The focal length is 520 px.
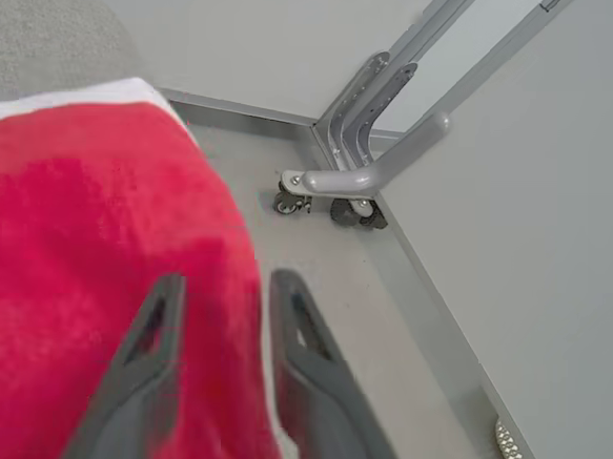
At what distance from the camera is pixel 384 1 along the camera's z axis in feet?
2.334

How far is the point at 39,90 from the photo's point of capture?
209 mm

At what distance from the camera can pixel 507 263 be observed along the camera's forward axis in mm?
665

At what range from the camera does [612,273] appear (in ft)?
1.990

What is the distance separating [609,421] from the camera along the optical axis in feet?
1.953

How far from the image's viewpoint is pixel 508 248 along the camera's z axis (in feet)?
2.178

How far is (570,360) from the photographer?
62.1 cm
